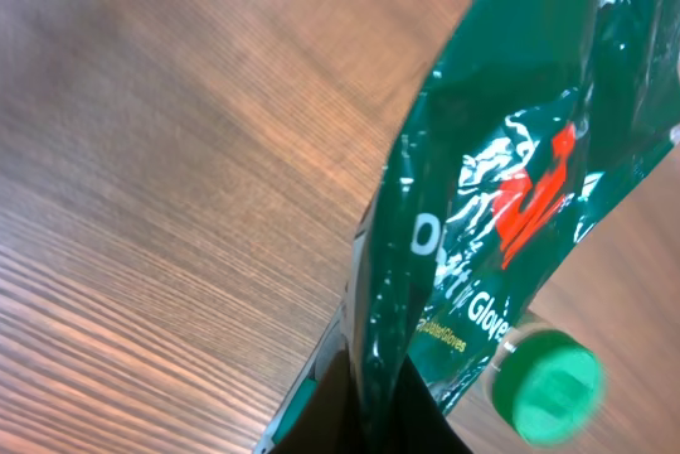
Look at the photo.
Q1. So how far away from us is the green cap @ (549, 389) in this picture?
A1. 9.0 in

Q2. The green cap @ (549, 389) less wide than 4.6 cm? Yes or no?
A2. no

